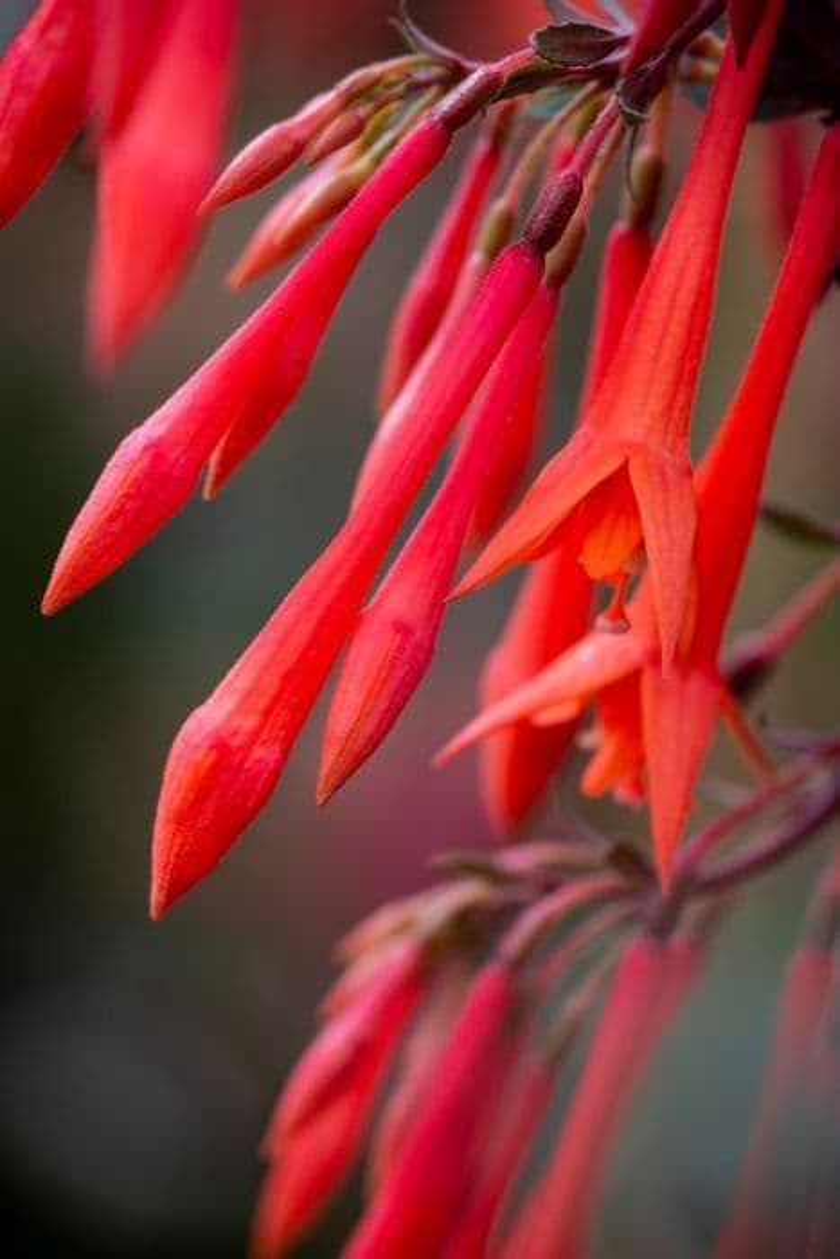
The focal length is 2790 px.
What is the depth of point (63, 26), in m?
0.20
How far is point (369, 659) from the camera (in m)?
0.18
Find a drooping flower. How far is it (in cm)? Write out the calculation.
Location: (554, 585)
Opposite edges: (500, 828), (646, 207)
Size in pixels = sqrt((646 - 500)^2 + (828 - 207)^2) = 638 px
Actual size ≈ 4.9 cm
Depth = focal length * actual size / size in pixels = 2790 * 4.9 / 638 = 21.4 cm
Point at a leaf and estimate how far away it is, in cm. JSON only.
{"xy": [576, 44], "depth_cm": 18.0}
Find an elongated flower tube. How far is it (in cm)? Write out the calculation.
Location: (324, 599)
Opposite edges: (151, 901), (578, 178)
Size in pixels = sqrt((578 - 151)^2 + (901 - 178)^2) = 840 px
Actual size ≈ 5.5 cm
Depth = focal length * actual size / size in pixels = 2790 * 5.5 / 840 = 18.3 cm
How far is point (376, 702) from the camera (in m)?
0.18
